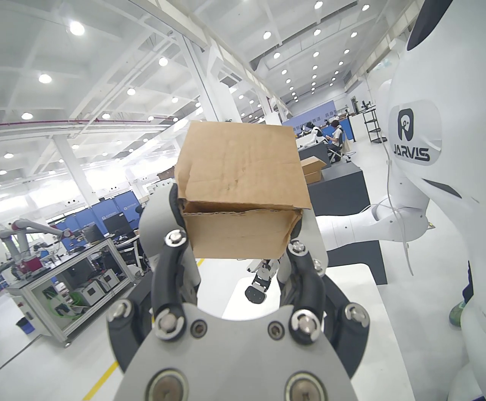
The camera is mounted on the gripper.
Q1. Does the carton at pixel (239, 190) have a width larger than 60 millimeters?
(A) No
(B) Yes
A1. B

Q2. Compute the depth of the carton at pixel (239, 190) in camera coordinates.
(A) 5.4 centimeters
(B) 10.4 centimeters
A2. B

